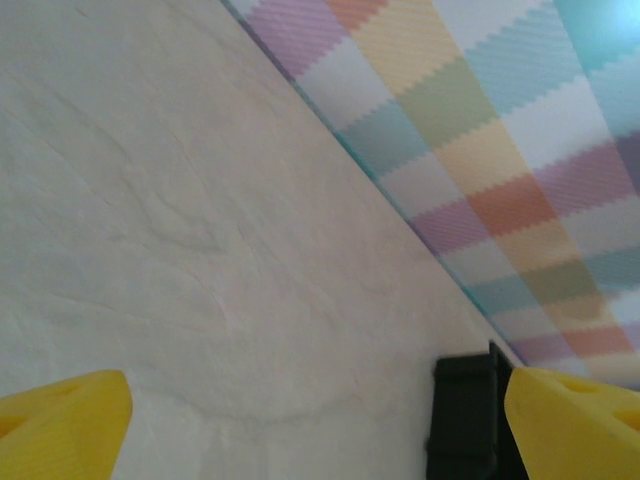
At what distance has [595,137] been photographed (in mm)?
436

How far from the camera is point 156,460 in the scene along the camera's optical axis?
0.790 ft

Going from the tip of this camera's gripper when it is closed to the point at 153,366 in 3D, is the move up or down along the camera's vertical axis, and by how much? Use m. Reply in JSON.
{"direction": "down", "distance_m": 0.047}

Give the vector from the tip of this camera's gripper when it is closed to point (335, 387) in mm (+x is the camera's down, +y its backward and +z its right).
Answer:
(102, -276, 19)

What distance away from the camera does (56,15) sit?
0.279 m

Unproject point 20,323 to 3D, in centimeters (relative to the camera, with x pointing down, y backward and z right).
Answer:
(4.5, -21.3, -16.1)

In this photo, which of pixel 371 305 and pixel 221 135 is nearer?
pixel 221 135

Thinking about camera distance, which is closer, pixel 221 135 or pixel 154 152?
pixel 154 152

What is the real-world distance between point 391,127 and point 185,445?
0.409 meters

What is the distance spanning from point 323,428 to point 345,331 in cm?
9.6

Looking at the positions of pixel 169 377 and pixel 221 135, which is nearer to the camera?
pixel 169 377

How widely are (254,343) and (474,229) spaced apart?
0.395m

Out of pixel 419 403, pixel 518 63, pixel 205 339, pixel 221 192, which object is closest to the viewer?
pixel 205 339

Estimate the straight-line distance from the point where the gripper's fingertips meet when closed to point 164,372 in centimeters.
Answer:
20.2

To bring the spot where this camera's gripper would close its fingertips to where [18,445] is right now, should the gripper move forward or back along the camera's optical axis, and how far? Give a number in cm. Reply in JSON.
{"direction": "back", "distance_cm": 3.2}

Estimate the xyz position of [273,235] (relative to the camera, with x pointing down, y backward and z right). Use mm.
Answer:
(-5, -369, -38)

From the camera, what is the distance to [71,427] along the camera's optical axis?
0.072 meters

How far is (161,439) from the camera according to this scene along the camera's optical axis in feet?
0.808

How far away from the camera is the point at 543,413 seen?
0.260 feet

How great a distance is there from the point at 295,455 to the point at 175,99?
31.2 cm

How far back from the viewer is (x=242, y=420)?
0.951 ft

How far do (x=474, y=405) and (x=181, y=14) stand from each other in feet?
1.649

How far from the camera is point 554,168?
1.559ft

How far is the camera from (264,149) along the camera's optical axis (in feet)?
1.297

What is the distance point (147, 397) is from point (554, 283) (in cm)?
60.3

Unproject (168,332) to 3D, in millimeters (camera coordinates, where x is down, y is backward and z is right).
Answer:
(63, -270, -101)

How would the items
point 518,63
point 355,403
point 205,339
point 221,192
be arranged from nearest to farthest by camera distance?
point 205,339 → point 221,192 → point 355,403 → point 518,63
